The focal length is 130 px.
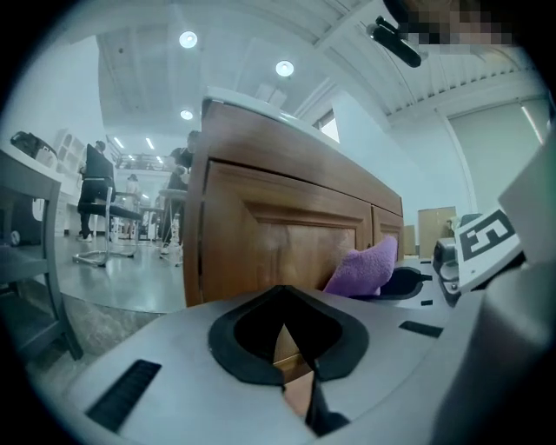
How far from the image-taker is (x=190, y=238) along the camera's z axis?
0.093 m

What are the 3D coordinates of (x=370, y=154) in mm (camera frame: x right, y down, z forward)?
(1835, -1392, 2182)

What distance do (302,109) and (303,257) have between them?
5228mm

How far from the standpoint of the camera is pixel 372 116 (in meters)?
1.629

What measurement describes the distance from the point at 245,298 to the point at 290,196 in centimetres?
10.7

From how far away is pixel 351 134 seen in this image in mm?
2504

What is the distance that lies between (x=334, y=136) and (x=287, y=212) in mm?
4389

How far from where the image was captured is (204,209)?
0.332 ft

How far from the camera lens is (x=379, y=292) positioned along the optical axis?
118 mm

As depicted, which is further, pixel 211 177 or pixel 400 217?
pixel 400 217

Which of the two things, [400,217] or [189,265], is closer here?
[189,265]

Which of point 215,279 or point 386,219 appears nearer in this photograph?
point 215,279

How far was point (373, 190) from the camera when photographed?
24.2 centimetres

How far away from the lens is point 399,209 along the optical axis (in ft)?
1.131

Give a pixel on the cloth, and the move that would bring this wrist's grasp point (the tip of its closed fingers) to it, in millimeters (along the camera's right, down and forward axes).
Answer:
[365,268], offset (79, -7, 7)

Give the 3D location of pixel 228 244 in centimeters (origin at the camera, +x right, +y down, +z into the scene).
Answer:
(-4.5, 1.9, 10.9)

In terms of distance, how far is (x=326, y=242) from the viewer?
172 millimetres

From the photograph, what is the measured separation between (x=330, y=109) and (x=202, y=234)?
17.117 feet
